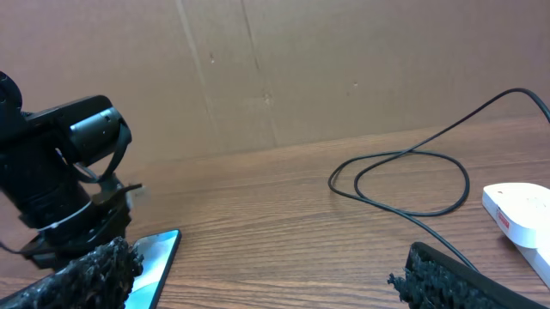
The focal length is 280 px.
fingers to the white adapter forward along the approach axis: 17.2 cm.
the phone side relative to gripper (left/right): Left.
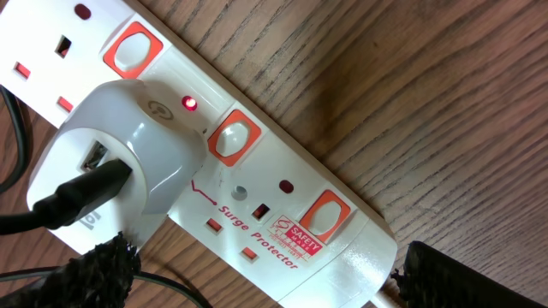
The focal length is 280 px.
fingers to the small red light at [189, 102] forward along the approach axis: 4.1 cm.
the small red light at [189, 102] side relative to gripper (left/right): Left.
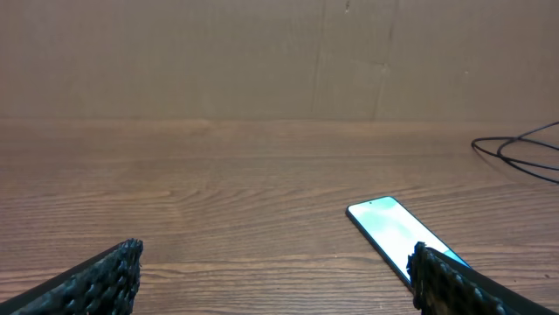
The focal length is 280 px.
fingers to the phone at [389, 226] forward along the approach axis: 20.0 cm.
the phone side relative to gripper (left/right): Right.
